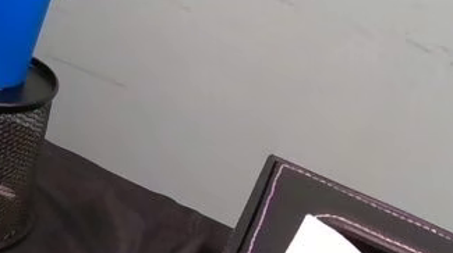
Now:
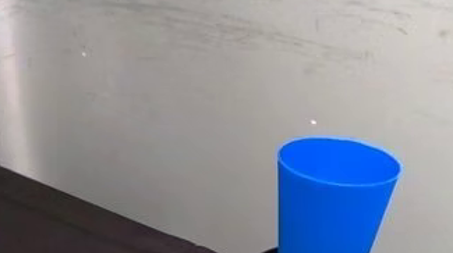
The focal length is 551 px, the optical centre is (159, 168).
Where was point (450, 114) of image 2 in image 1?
[191, 2]
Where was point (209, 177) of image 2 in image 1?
out of view
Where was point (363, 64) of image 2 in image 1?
out of view
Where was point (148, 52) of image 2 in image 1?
out of view
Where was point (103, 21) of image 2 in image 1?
out of view
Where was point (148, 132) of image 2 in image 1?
out of view
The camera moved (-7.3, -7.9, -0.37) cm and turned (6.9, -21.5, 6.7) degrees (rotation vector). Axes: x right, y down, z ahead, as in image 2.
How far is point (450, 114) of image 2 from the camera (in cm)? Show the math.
Same point in image 1: (191, 2)
Lens distortion: small
Without the rotation = (191, 2) rotated by (-6.9, 21.5, -6.7) degrees = (391, 46)
Disparity in y = 46 - 114 = -68 px
Pixels from centre = 46 - 168 = -122 px
Depth = (focal length * move down - pixels from centre * move ahead) / disparity = (551 * (-7.9) - (-122) * (-0.37)) / (-68) = (-4352.9 - 45.14) / (-68) = -4398.04 / (-68) = 64.7 cm
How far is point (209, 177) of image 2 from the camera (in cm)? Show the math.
Same point in image 1: out of view, so can't triangulate
Depth by eye ~ 87.1 cm
